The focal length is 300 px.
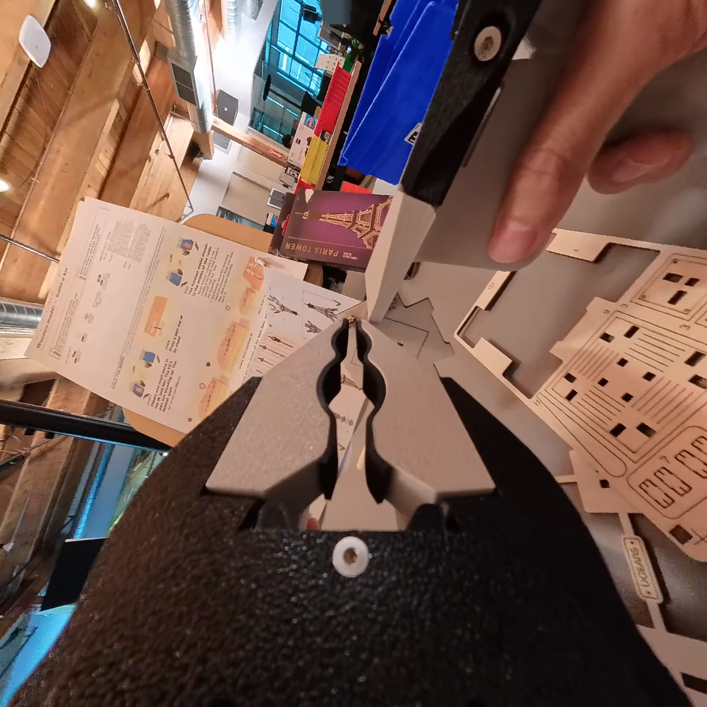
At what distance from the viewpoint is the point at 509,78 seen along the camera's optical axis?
84 millimetres

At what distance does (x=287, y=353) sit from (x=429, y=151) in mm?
323

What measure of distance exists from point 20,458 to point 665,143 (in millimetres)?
6266

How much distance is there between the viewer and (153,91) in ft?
14.267

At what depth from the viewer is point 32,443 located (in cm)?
439.1

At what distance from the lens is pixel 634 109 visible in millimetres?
91

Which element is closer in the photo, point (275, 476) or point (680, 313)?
point (275, 476)

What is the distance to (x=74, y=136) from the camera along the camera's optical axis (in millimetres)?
3367

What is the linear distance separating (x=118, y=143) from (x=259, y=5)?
3375mm

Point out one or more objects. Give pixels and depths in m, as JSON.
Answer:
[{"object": "purple box", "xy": [336, 233], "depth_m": 0.375}, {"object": "table", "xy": [508, 357], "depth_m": 0.180}]

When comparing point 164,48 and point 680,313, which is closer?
point 680,313

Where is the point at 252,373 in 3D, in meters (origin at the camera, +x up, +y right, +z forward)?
(-0.027, -0.135, 0.397)

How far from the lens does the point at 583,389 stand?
0.137 meters

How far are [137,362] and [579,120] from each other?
1.773 ft

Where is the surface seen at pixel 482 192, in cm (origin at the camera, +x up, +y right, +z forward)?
(5.6, 4.5, 10.2)

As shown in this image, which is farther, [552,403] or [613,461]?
[552,403]

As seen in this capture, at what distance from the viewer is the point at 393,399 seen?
0.088m

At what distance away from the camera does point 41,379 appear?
3481 millimetres
